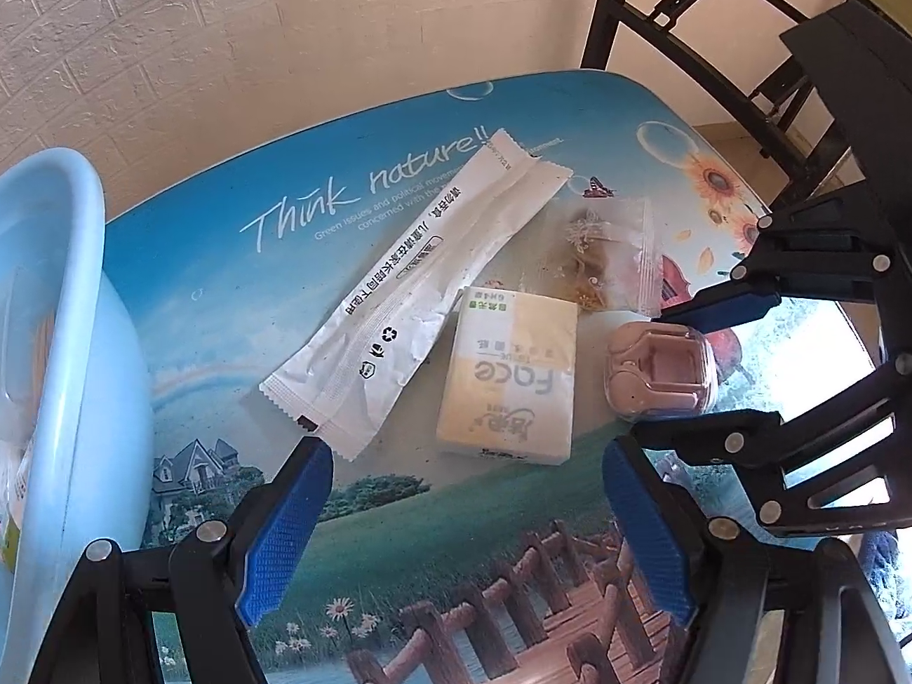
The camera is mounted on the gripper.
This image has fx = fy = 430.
the beige tissue pack seen at <510, 382> - width (centimeters) = 4.5
sensor-to-beige tissue pack seen at <510, 382> distance (centimeters) = 15.1
